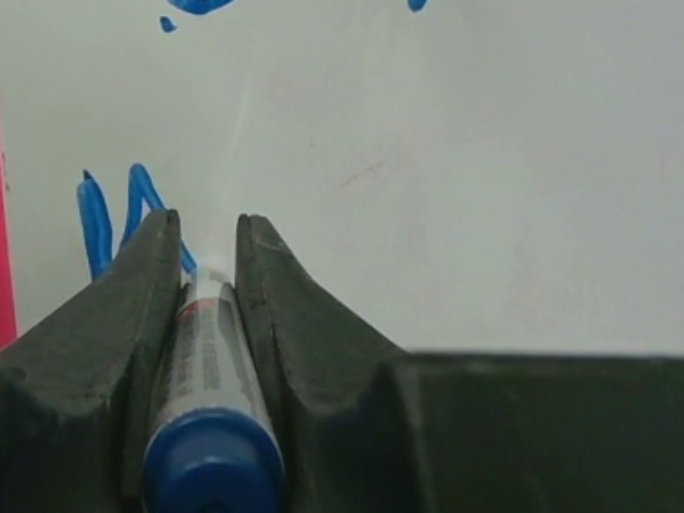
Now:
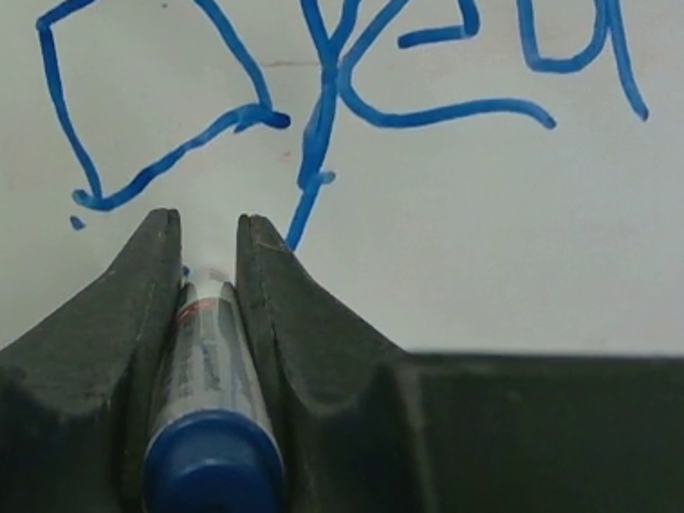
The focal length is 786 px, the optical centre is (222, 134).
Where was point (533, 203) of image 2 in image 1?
[666, 51]
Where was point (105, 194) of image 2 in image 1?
out of view
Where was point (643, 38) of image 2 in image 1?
out of view
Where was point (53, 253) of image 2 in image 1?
[138, 53]
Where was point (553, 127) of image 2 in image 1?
out of view
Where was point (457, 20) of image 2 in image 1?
out of view
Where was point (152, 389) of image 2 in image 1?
on the gripper
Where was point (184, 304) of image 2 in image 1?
on the gripper
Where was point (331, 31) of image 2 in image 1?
out of view
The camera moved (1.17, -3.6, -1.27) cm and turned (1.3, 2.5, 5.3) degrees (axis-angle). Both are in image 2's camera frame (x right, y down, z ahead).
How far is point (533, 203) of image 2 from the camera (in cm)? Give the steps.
Same point in image 1: (666, 51)
Lens distortion: small
Without the rotation = (666, 51) rotated by (-1.3, -2.5, -5.3) degrees = (612, 33)
Disparity in y = 33 - 203 = -170 px
Pixels from centre = 33 - 134 = -101 px
Depth = (focal length * move down - pixels from centre * move ahead) / disparity = (786 * (-3.6) - (-101) * (-1.27)) / (-170) = (-2829.6 - 128.27) / (-170) = -2957.87 / (-170) = 17.4 cm
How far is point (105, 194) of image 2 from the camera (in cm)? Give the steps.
Same point in image 1: out of view, so can't triangulate
Depth ≈ 17.0 cm
